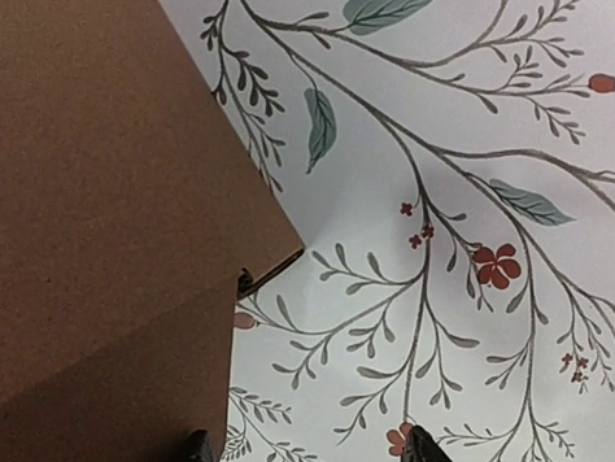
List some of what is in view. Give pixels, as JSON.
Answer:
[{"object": "brown wall", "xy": [40, 173]}]

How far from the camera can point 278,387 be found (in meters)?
0.17

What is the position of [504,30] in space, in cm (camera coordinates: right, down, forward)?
(6.2, -6.2, 12.0)

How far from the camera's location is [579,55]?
11.3 cm

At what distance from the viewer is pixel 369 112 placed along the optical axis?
0.14 metres

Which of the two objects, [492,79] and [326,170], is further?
[326,170]

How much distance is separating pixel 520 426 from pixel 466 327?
0.05 m

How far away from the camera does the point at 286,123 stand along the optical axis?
147mm

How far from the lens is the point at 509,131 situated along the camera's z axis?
0.410ft

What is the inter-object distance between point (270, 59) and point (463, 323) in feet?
0.36

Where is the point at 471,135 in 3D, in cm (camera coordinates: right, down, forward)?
(5.1, -2.9, 12.9)

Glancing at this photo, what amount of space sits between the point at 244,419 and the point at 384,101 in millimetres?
137

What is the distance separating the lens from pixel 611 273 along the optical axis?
12.1 cm

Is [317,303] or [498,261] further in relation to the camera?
[317,303]

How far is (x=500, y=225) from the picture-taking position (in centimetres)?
13.1

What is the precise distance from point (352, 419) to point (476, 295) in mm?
68

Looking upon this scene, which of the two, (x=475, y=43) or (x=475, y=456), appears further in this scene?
(x=475, y=456)

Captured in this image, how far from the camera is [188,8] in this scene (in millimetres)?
151
